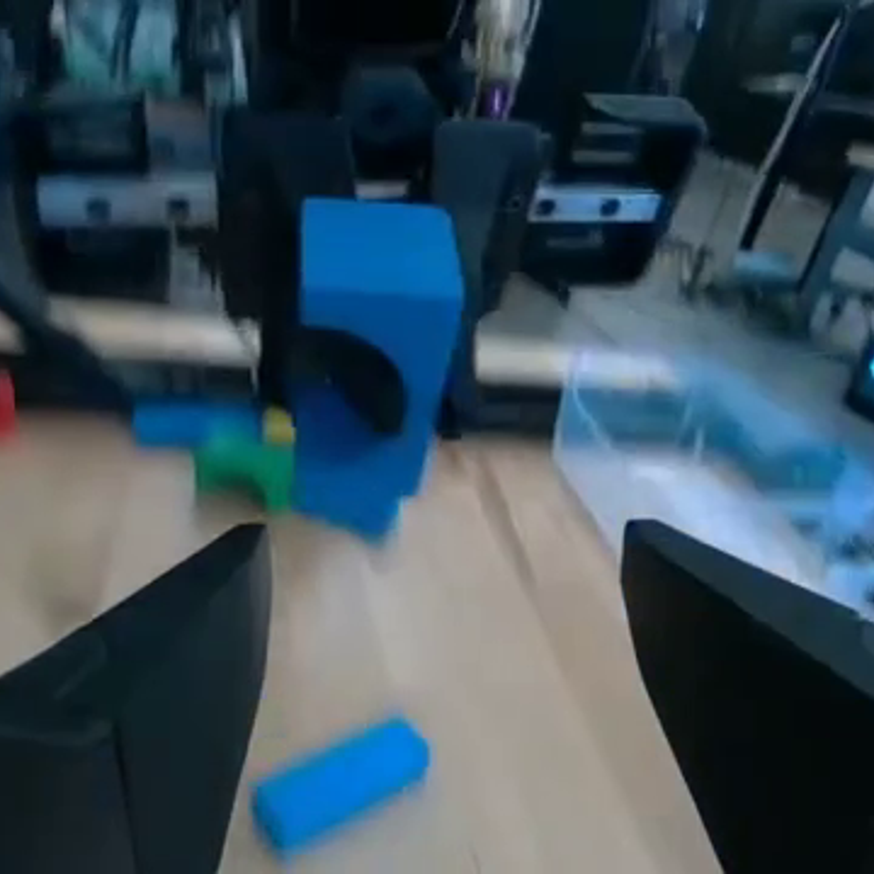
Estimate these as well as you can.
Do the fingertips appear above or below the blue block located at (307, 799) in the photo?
above
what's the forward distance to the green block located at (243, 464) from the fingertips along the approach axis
approximately 36.3 cm
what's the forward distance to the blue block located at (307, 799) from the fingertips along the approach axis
approximately 14.5 cm
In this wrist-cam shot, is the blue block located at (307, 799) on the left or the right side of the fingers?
left
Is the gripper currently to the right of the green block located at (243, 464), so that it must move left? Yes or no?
yes
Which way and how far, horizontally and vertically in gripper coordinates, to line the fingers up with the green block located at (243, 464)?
left: 8.7 cm and down: 13.6 cm
